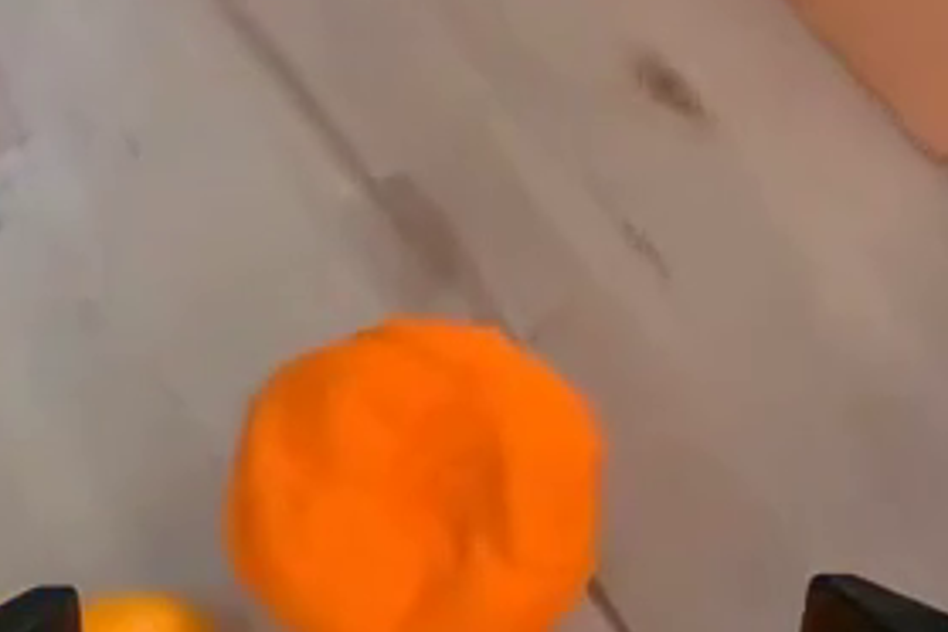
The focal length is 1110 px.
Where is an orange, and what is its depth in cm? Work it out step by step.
Pixel: (419, 460)
Opposite edges: (237, 472), (595, 532)
Span in the image = √((595 − 237)² + (532 − 472)²) = 363 px
True span ≈ 6.6 cm
Depth = focal length × true span / span in the image = 1110 × 6.6 / 363 = 20.2 cm
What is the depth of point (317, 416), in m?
0.201
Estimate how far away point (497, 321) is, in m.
0.255
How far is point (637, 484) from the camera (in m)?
0.244
